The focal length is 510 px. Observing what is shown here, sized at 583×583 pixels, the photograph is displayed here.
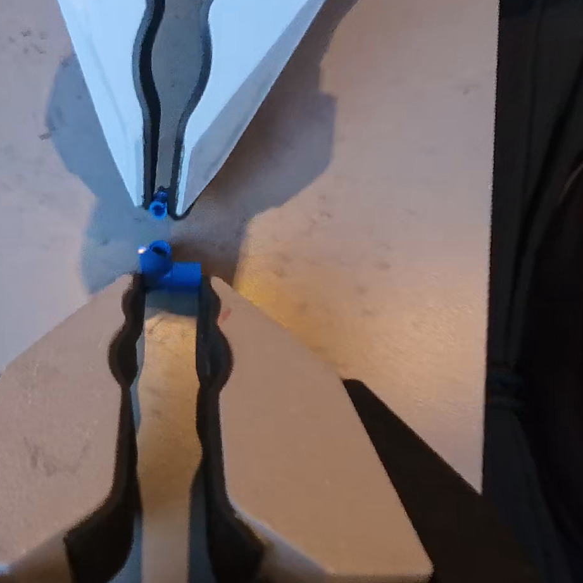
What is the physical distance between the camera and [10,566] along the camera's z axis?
2.15 inches

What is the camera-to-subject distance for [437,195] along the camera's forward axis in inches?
7.13

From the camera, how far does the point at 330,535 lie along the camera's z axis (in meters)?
0.069

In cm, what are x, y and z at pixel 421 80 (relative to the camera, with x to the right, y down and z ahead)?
(3.9, -7.0, 19.4)

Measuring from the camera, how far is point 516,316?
276 millimetres

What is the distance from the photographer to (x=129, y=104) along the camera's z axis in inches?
4.74

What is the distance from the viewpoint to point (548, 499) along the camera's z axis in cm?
25.7

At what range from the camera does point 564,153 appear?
0.983 ft

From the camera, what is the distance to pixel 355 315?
0.531ft

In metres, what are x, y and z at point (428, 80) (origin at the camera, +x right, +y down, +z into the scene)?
(0.042, -0.070, 0.195)

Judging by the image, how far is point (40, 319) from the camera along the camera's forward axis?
139mm

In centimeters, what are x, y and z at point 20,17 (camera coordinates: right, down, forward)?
(-9.6, -9.5, 16.8)
